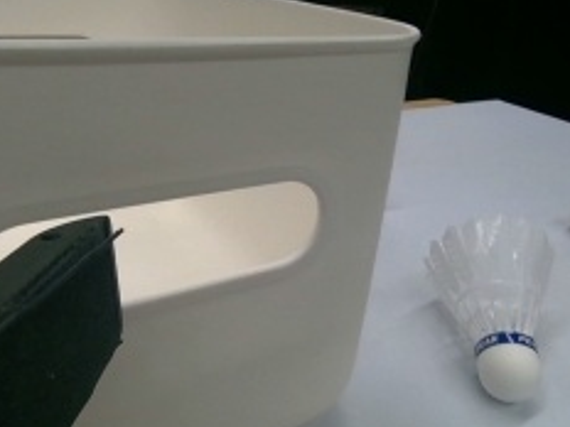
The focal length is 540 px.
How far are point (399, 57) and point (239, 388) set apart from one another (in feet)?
0.38

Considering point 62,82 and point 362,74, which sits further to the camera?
point 362,74

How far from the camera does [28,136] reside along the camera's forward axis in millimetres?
106

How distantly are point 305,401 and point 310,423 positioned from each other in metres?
0.02

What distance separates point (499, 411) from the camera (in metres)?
0.22

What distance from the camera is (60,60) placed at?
0.10 m

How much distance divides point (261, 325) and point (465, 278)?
0.15m

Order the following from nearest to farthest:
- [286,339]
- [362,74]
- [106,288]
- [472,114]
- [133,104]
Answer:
1. [106,288]
2. [133,104]
3. [362,74]
4. [286,339]
5. [472,114]

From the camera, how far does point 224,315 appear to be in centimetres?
15.6

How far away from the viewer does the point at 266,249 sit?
0.28 metres

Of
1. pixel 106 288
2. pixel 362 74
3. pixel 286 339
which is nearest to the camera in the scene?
pixel 106 288

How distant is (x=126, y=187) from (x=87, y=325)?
39mm

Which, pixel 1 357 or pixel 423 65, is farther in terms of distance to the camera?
pixel 423 65

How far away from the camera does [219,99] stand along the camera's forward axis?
0.12 meters

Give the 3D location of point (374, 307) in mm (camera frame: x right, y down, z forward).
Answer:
(49, 51, 287)

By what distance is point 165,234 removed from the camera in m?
0.33

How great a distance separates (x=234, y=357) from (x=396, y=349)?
114mm

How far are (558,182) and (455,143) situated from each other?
0.12 meters

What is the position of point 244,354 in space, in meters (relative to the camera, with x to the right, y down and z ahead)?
(-0.013, 0.044, 0.169)

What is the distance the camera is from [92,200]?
0.11 meters

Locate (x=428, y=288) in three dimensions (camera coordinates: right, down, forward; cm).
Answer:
(8.3, 4.3, 30.5)

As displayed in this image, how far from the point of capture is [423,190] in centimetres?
43.7

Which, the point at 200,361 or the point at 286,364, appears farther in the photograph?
the point at 286,364
